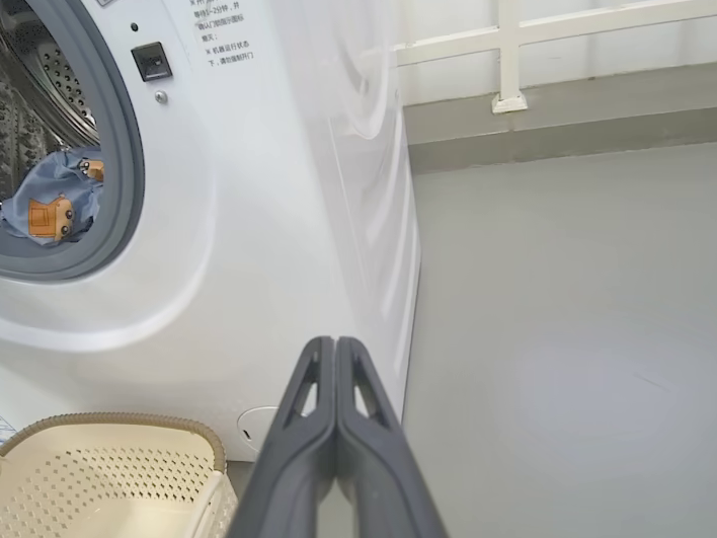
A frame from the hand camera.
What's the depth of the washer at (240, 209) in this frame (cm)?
Roughly 33.4 centimeters.

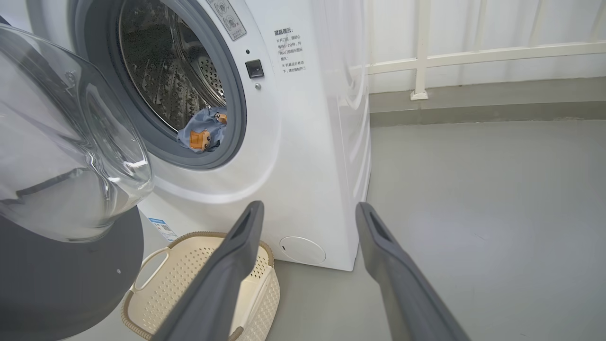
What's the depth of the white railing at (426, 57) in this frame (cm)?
Roughly 88.5 centimeters.

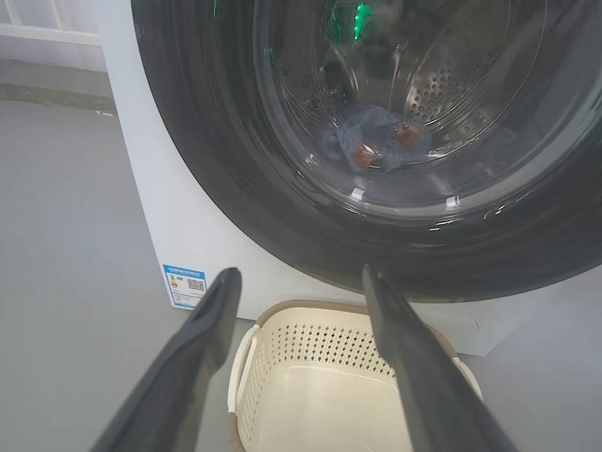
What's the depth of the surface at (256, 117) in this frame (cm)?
Roughly 28.5 centimeters.

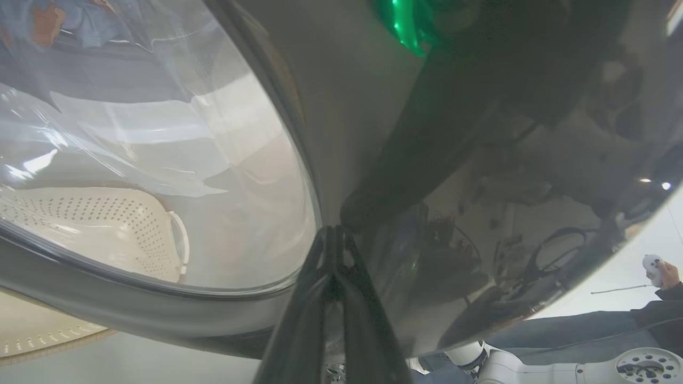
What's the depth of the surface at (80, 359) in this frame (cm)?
Roughly 37.6 centimeters.

